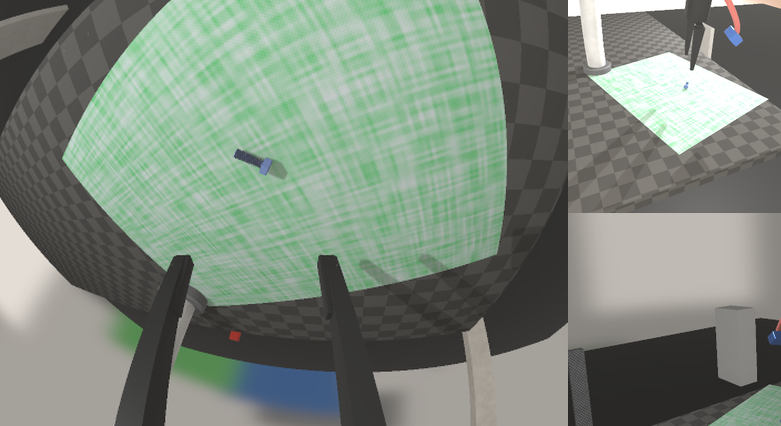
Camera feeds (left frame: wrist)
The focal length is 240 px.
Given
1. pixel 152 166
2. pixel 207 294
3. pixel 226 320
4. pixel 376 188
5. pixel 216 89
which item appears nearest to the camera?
pixel 216 89

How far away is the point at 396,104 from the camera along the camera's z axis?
5.34 inches

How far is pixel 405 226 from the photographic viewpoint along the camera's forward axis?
0.658 ft

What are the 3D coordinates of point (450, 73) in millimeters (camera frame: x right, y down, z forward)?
(107, -89, 111)

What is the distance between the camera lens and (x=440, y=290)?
10.09 inches

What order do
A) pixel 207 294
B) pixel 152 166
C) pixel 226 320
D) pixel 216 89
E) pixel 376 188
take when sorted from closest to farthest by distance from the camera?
pixel 216 89
pixel 376 188
pixel 152 166
pixel 207 294
pixel 226 320

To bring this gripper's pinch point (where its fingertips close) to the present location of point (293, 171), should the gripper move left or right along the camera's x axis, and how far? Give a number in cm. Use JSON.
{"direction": "right", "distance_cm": 2.2}

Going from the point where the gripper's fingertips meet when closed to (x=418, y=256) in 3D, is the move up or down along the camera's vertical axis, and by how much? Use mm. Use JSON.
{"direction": "down", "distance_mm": 23}

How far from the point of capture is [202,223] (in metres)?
0.248

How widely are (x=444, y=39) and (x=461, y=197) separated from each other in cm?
12.9

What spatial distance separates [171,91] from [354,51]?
0.134 m

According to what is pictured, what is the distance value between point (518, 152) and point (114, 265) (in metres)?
0.619

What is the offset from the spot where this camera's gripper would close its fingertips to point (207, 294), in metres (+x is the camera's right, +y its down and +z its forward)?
(-0.111, 0.110, 0.250)

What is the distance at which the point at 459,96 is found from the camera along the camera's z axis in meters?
0.119

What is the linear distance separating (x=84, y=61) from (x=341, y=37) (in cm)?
22.3

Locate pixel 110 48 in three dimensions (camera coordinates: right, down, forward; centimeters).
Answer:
(-14.5, -13.7, 13.1)

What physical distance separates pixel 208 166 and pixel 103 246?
32.3 centimetres

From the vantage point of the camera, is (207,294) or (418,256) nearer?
(418,256)

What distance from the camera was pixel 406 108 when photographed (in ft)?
0.444

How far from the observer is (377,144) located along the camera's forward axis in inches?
6.18

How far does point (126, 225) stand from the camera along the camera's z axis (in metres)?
0.286

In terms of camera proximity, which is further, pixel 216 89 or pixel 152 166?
pixel 152 166

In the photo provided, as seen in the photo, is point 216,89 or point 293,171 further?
point 293,171

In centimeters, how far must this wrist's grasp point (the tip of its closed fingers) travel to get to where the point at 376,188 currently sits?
11.8

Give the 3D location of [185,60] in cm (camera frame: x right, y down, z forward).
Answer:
(-7.0, -10.8, 13.8)

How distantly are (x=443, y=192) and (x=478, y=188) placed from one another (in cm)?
3.6

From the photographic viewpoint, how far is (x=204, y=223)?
247 mm
